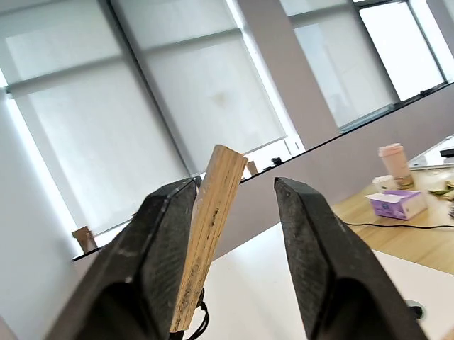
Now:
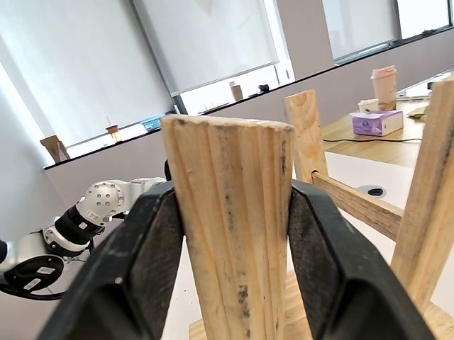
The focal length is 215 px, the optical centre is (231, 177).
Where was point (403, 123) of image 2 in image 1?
[426, 203]
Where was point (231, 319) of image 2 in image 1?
out of view
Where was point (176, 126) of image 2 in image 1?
moved
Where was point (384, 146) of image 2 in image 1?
[413, 235]
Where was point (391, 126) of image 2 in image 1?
[413, 208]
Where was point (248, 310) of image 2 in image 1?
out of view
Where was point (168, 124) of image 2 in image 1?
moved
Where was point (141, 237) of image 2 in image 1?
on the gripper
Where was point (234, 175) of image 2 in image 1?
moved
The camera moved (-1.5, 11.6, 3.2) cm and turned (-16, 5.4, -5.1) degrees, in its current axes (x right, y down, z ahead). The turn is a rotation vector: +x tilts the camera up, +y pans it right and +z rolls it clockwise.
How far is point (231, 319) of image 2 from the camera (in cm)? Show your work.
Same point in image 1: out of view, so can't triangulate
Depth by eye: about 9.0 cm
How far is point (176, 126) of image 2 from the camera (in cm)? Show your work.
Same point in image 1: it moved, so can't triangulate
Depth by eye: about 7.0 cm
